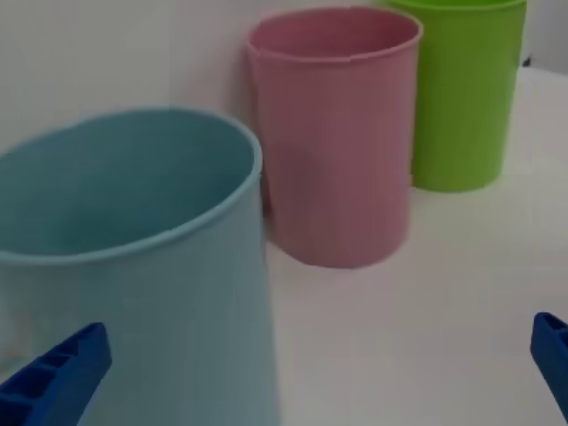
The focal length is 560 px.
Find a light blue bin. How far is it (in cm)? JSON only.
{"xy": [145, 303], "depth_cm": 26.6}
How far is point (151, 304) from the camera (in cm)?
26.8
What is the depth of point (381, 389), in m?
0.44
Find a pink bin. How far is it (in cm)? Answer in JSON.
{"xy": [335, 148], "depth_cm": 49.7}
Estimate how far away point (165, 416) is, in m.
0.31
